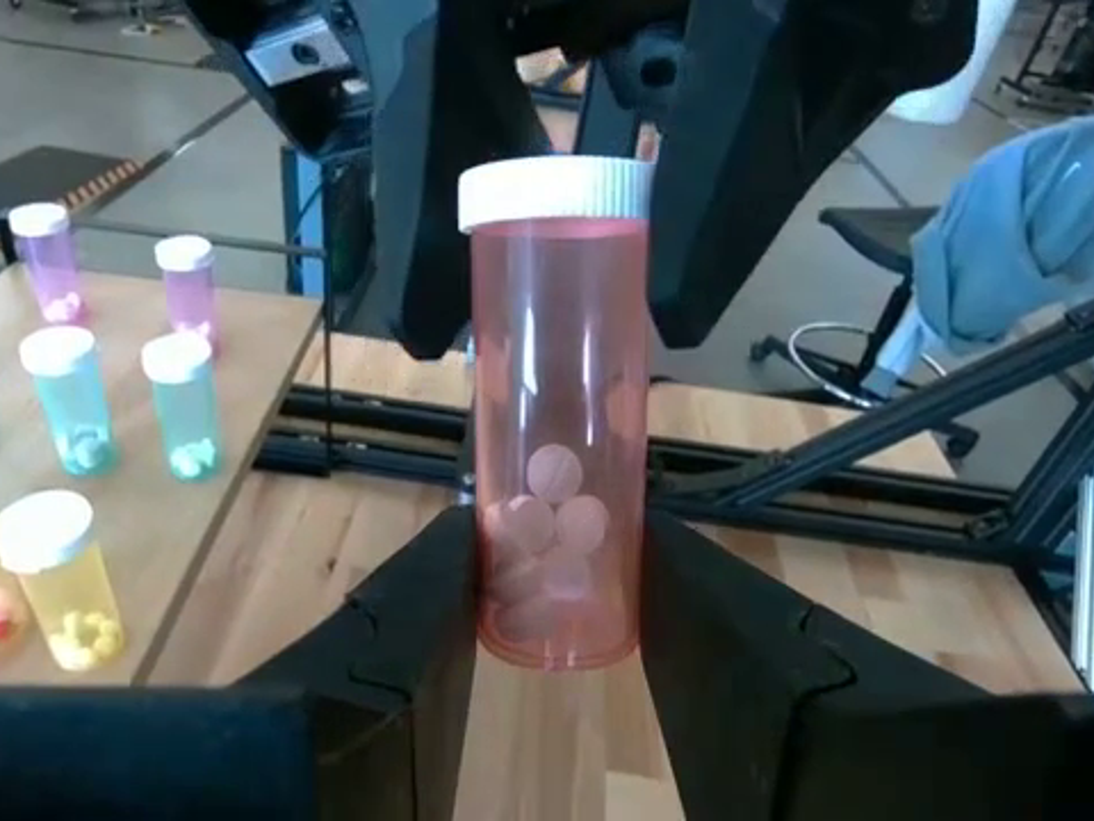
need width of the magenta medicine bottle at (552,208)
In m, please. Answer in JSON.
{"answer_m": 0.022}

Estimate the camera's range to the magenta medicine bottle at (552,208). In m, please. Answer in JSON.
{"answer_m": 0.089}

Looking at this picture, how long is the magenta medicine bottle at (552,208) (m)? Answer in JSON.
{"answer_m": 0.065}

